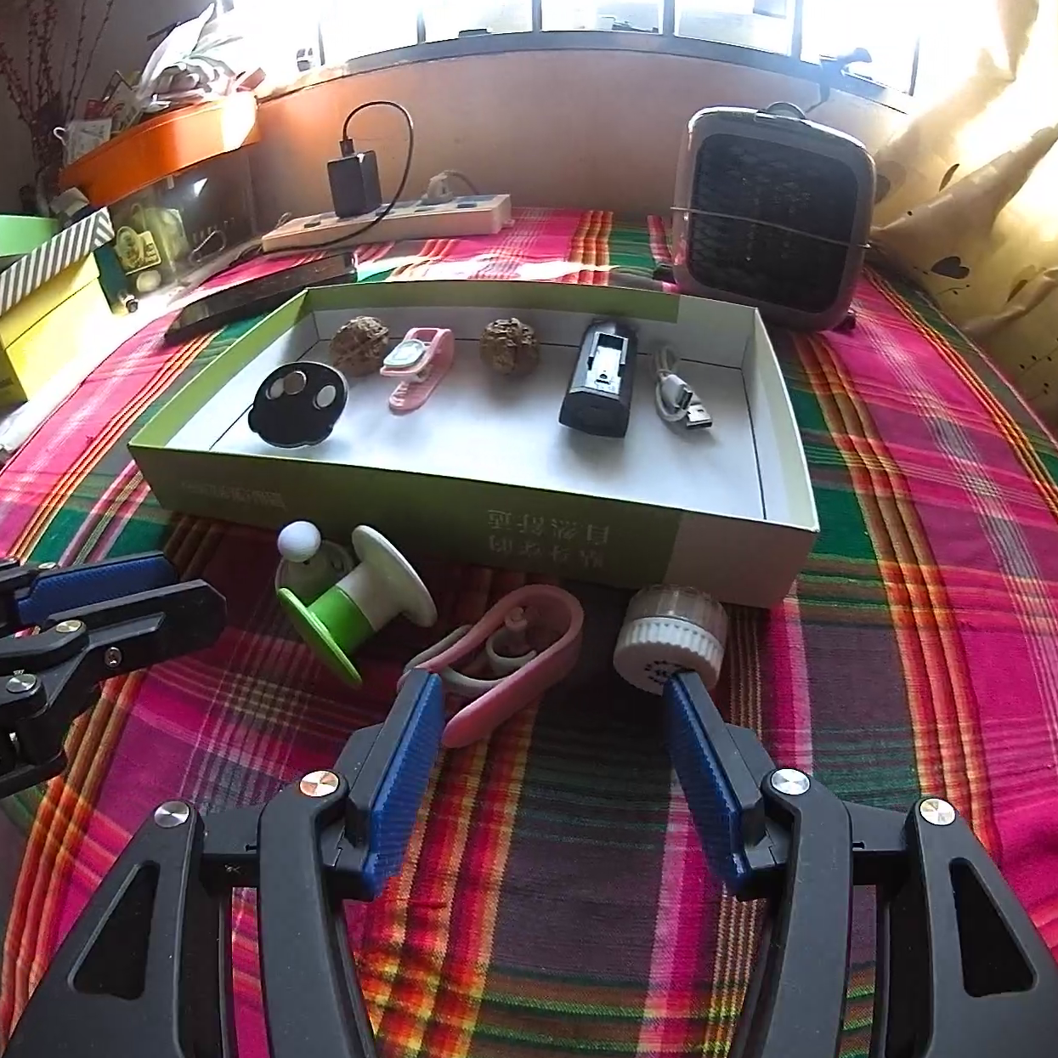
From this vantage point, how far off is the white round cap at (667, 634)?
Roughly 11.6 centimeters.

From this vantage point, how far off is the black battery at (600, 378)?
Roughly 19.1 centimeters.

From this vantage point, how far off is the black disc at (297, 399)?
Roughly 19.5 centimeters.

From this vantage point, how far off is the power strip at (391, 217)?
Roughly 39.6 centimeters.

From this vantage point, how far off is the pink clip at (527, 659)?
Roughly 12.9 centimeters.

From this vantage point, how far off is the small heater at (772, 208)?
Roughly 22.5 centimeters.

